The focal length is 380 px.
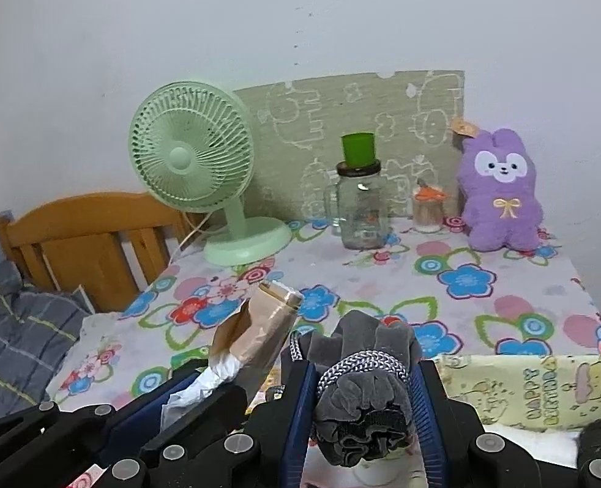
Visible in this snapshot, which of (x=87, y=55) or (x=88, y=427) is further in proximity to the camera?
(x=87, y=55)

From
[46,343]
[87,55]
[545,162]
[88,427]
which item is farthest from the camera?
[46,343]

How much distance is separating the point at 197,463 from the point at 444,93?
66.8cm

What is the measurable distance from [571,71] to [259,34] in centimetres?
57.5

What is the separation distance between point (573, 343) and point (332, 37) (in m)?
0.609

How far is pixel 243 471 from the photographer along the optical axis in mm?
71

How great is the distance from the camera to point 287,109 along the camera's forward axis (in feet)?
2.254

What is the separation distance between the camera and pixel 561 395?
214 mm

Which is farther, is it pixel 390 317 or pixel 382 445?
pixel 390 317

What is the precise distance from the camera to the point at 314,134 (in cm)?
69.6

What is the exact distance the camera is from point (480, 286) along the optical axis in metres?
0.464

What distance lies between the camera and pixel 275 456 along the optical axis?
0.239ft

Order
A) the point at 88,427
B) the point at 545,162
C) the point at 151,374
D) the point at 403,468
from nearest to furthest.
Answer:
the point at 88,427 < the point at 403,468 < the point at 151,374 < the point at 545,162

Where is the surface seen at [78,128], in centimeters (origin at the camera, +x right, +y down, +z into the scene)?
(-58.7, -30.5, 82.9)

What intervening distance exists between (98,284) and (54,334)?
8.35 inches

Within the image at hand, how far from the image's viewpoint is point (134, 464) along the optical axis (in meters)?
0.069

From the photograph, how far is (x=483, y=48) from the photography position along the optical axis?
0.533 m

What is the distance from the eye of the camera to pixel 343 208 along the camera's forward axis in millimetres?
593

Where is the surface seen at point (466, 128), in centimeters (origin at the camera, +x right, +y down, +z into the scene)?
(28.0, -20.7, 59.1)

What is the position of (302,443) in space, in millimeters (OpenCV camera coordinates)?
(-1, 50, 85)

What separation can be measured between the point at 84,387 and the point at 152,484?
1.501 feet

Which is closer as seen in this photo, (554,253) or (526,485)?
(526,485)

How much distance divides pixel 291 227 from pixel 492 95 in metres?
0.456
